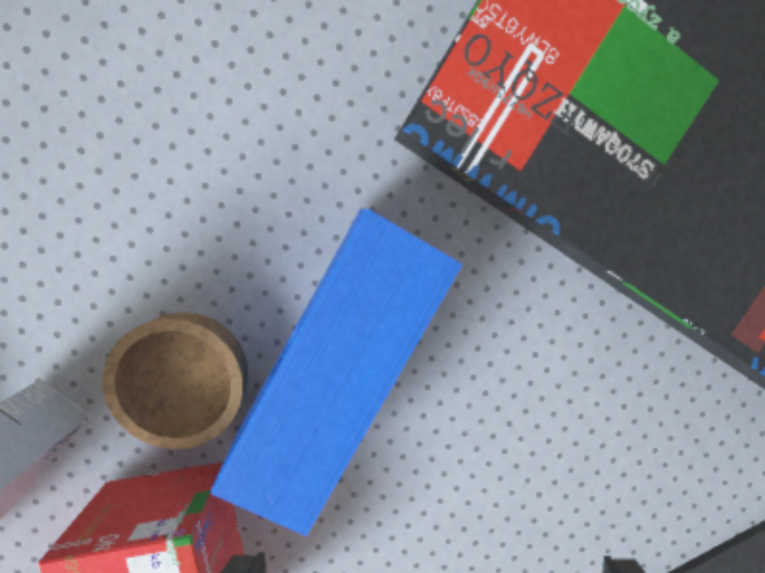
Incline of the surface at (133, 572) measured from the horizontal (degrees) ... 0
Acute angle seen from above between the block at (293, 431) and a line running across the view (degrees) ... 61
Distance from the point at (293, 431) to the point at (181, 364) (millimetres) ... 70
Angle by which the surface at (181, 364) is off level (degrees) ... 0
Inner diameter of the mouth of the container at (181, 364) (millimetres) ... 39
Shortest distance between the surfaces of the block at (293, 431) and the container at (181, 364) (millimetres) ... 4
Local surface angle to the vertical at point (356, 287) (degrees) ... 90
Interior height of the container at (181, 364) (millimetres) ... 17
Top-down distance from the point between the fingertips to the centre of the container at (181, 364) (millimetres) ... 81
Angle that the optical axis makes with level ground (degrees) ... 82
